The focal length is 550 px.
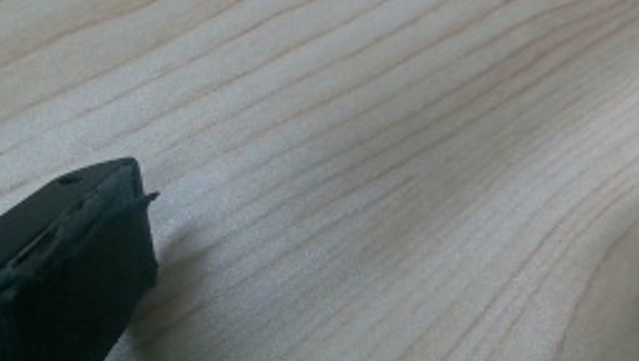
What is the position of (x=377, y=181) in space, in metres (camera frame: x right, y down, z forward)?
(0.013, 0.000, 0.125)

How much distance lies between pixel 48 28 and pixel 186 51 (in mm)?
37

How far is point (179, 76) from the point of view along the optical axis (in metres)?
0.138

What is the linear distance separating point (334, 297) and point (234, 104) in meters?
0.052

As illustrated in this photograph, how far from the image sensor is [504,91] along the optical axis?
129 mm

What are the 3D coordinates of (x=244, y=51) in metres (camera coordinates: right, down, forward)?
(-0.018, -0.032, 0.140)

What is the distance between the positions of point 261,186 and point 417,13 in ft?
0.201

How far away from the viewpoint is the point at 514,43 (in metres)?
0.136

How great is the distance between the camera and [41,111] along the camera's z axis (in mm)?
136

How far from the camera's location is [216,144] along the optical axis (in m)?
0.132

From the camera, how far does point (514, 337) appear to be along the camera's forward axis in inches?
4.40

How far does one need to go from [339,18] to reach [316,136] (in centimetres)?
3.5

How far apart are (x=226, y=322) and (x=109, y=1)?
0.090m

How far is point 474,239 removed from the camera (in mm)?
120

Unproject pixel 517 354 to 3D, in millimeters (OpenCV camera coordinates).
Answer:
(42, 37, 111)

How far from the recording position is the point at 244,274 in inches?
4.77

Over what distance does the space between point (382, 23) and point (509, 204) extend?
0.188ft

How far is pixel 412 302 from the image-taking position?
116 mm
